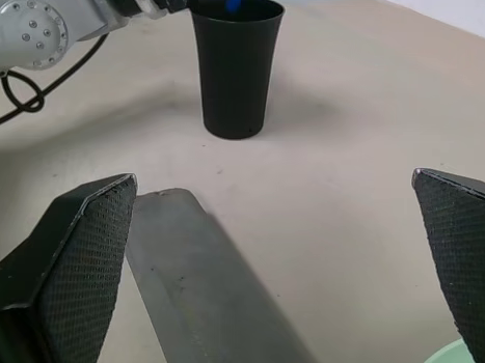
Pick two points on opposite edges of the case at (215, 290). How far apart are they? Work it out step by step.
Real size ≈ 6.0 cm
Endpoints: (151, 320), (255, 273)
Apparent size = √((255 - 151)² + (320 - 273)²) = 114 px
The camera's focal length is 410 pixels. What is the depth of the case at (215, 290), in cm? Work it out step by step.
Distance from the camera = focal length · real size / apparent size = 410 · 6.0 / 114 = 21.6 cm
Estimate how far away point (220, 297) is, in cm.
21.6
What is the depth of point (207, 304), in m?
0.212
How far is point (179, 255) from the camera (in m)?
0.238
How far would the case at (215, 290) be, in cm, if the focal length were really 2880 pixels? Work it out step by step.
Distance from the camera = focal length · real size / apparent size = 2880 · 6.0 / 114 = 151.6 cm
